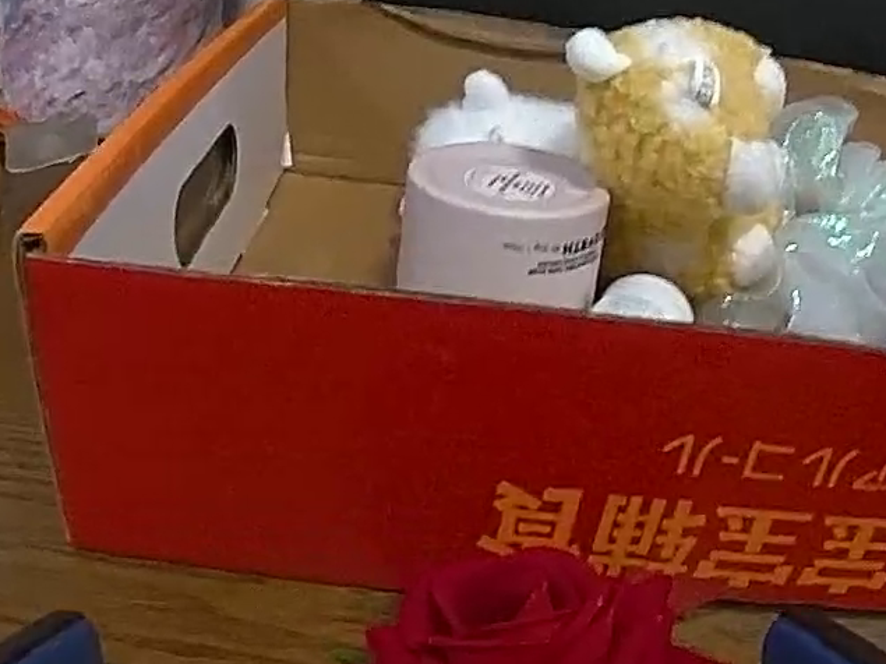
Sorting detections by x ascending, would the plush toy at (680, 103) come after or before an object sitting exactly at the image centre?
After

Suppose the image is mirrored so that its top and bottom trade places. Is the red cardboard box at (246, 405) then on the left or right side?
Left

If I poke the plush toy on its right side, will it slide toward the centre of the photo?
Yes

